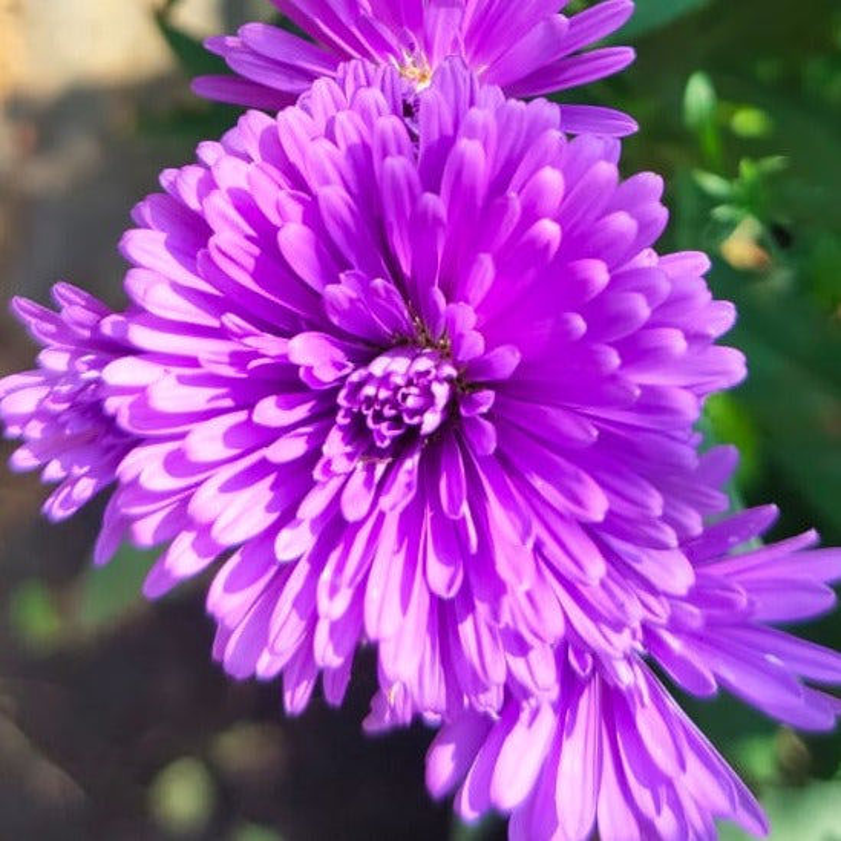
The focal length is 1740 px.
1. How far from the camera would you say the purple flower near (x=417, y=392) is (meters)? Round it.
0.11
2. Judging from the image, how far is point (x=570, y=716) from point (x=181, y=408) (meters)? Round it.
0.03
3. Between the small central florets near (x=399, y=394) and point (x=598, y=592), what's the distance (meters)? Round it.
0.02
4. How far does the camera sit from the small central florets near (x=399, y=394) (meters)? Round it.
0.11
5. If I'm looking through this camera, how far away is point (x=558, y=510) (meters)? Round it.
0.11
